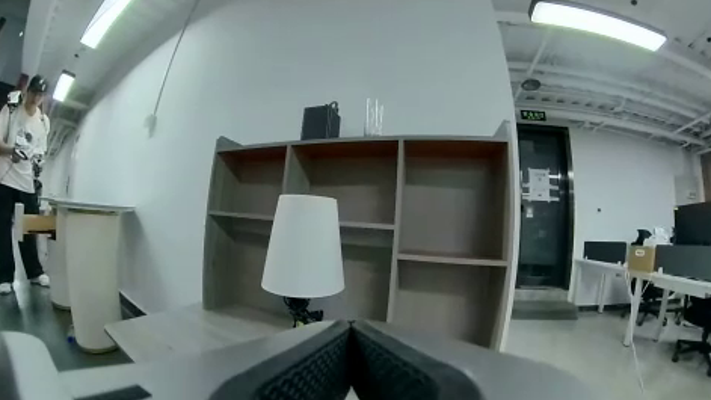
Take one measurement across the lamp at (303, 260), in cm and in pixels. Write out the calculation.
Physical size: about 12.9 cm
Edges: (266, 260), (341, 260)
Size in pixels = 341 - 266 = 75 px
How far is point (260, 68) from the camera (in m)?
0.875
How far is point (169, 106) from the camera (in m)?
1.119
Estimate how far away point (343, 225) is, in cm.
52.8
